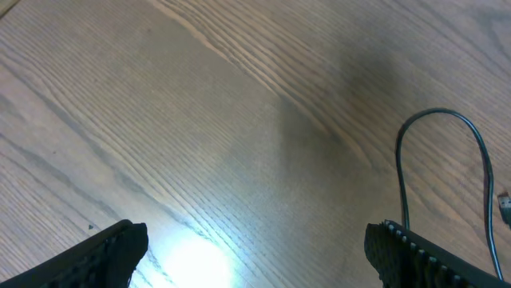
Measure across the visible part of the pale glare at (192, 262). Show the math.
Physical size ≈ 7.4 cm
Opposite edges: (165, 262), (229, 262)
Size in the image = 229 − 165 = 64 px
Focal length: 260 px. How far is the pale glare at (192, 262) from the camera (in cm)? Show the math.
Distance = focal length × physical size ÷ size in the image = 260 × 7.4 ÷ 64 = 30.1 cm
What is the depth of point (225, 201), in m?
0.305
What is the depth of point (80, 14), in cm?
35.4
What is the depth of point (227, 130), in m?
0.319
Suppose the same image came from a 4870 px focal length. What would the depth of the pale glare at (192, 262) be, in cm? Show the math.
Distance = focal length × physical size ÷ size in the image = 4870 × 7.4 ÷ 64 = 563.1 cm
